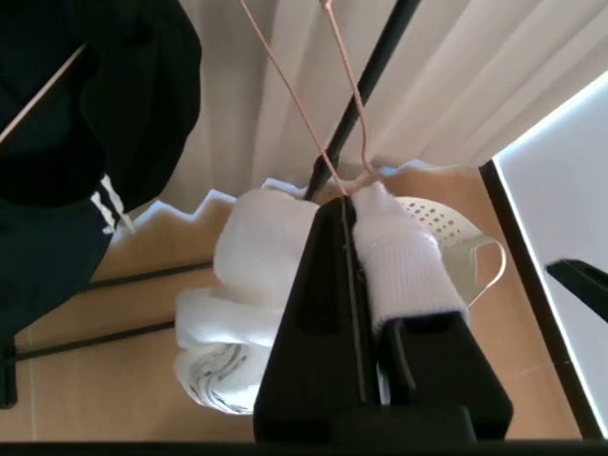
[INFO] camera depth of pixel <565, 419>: 1452 millimeters
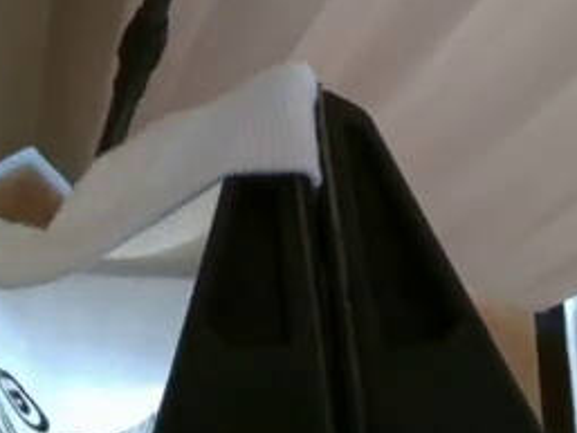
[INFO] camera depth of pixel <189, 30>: 1028 millimeters
